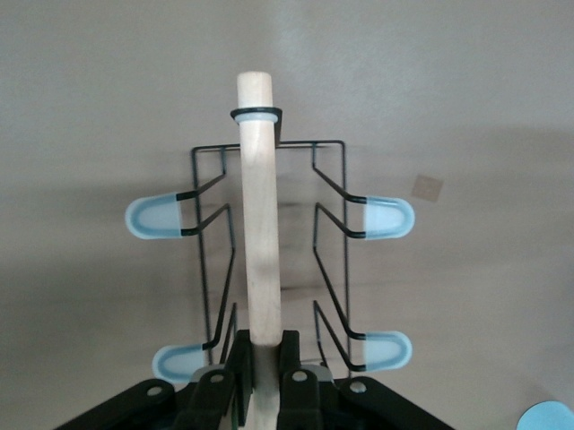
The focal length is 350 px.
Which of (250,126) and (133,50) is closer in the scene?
(250,126)

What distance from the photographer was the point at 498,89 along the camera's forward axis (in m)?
0.337

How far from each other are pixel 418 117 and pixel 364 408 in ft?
0.986

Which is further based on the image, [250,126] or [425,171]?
[425,171]

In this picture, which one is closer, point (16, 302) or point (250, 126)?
point (250, 126)

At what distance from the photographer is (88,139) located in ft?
1.022

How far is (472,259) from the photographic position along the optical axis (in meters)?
0.379

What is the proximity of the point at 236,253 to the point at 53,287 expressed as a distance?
0.184 meters

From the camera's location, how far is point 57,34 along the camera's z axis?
0.949 feet

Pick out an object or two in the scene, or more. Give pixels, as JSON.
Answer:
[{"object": "wire rack", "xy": [328, 270]}, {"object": "blue cup", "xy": [548, 418]}]

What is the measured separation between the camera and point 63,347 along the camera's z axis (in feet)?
1.175

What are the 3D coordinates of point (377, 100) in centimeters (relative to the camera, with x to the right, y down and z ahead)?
(8.3, -11.2, 32.9)

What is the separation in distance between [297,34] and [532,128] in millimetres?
254

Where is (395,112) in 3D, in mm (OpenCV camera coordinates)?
(101, -103, 333)

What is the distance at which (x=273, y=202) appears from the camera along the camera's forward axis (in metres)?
0.139

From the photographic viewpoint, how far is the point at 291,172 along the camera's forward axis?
1.100 ft

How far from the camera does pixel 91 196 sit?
1.063ft

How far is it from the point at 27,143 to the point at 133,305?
7.03 inches
